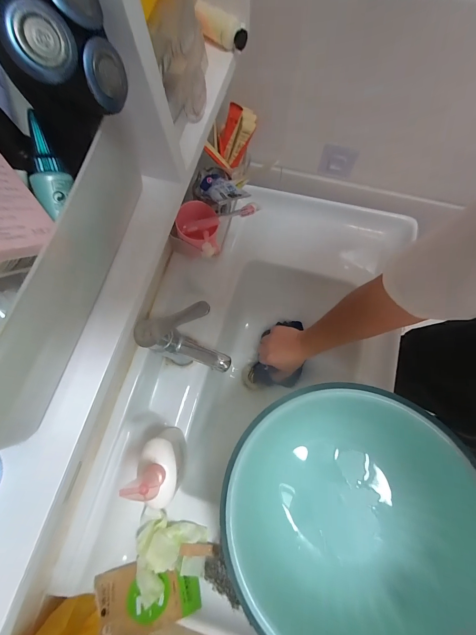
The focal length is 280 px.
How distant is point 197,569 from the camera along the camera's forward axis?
45.8cm

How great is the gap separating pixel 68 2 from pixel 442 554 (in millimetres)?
658

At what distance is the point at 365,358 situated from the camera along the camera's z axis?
56.9 cm

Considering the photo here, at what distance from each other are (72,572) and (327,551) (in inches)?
15.81

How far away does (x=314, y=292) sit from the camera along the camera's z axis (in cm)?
65.9

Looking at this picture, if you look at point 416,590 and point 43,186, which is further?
point 416,590

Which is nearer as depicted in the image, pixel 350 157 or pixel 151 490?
pixel 151 490

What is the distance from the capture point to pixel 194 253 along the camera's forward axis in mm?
567

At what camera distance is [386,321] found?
42.7 cm

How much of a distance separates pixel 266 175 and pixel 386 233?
28.9 centimetres

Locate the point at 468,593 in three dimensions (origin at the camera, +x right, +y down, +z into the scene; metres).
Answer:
(0.299, 0.358, 0.364)

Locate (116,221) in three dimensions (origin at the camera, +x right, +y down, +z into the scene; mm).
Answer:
(-97, -77, 223)

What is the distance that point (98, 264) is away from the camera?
210 millimetres

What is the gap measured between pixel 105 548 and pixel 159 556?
114mm

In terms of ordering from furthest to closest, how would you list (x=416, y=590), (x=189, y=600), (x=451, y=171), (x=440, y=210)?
(x=440, y=210) > (x=451, y=171) > (x=189, y=600) > (x=416, y=590)

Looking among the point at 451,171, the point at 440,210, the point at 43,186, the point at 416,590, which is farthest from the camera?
the point at 440,210

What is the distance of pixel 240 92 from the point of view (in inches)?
19.33

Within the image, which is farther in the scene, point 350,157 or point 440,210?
point 440,210

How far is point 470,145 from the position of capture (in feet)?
1.42

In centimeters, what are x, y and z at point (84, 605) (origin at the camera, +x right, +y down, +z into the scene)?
(-24.4, 45.9, 44.7)

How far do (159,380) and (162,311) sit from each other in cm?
14.2

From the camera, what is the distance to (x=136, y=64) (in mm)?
168

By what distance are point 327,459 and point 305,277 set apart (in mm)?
370
